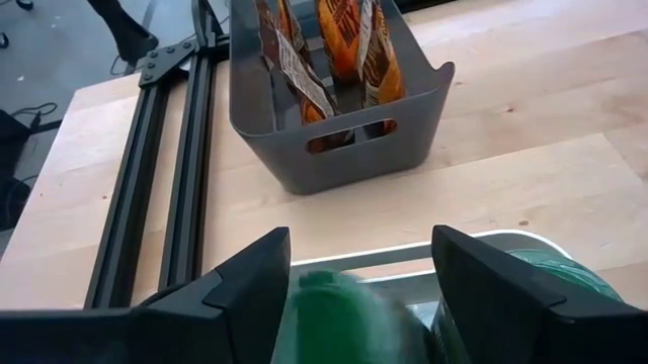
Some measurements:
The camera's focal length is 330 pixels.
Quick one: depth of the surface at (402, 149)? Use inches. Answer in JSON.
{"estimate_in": 8.9}
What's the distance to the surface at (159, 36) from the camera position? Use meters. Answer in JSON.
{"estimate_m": 2.075}
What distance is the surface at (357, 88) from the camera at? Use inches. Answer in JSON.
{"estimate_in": 12.0}
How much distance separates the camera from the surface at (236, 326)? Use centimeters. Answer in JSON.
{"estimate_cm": 6.5}
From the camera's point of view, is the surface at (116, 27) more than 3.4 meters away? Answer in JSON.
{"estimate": false}
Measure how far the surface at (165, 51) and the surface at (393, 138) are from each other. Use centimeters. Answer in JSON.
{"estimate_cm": 31.0}
